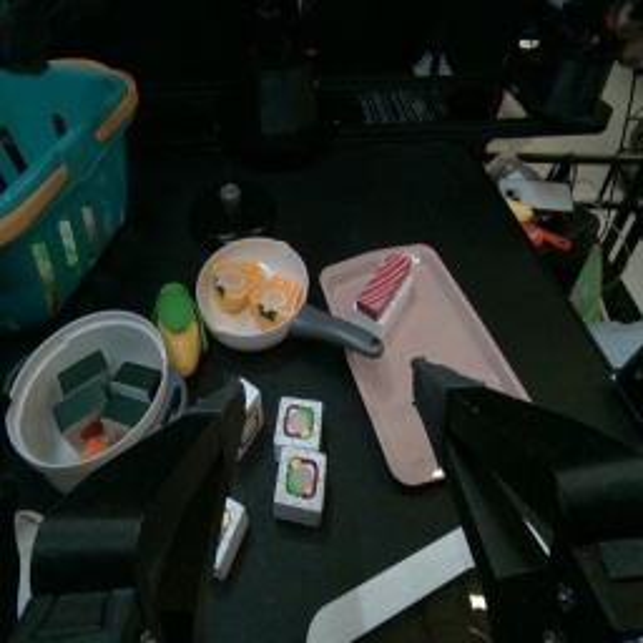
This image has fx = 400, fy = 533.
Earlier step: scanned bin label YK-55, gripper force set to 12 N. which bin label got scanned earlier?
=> The scanned bin label was YK-55.
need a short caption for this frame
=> Robot gripper over toy food and cookware
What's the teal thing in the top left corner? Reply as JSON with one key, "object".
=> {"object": "basket"}
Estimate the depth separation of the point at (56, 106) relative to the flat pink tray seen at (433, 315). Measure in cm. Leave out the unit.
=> 6.9
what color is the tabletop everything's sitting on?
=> Black
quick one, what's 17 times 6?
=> 102
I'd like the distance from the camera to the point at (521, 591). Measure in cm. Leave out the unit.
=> 10.1
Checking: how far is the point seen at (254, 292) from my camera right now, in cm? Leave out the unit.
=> 41.0
